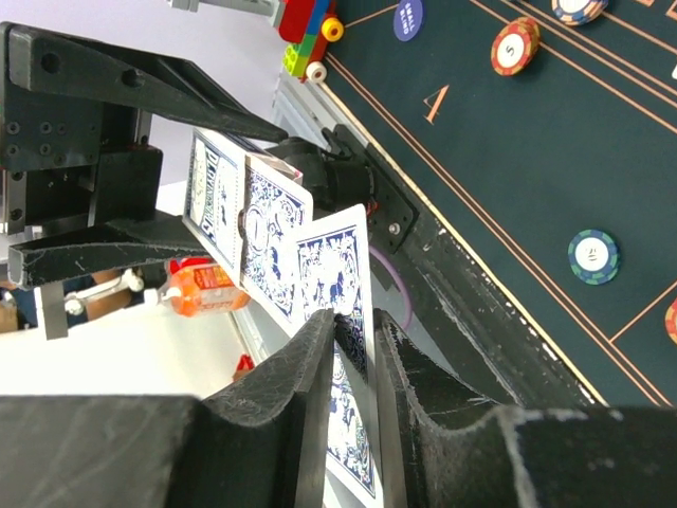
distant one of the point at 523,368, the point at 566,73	the point at 523,368
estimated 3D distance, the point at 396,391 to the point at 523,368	40 centimetres
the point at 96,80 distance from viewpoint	20 centimetres
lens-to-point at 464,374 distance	49 centimetres
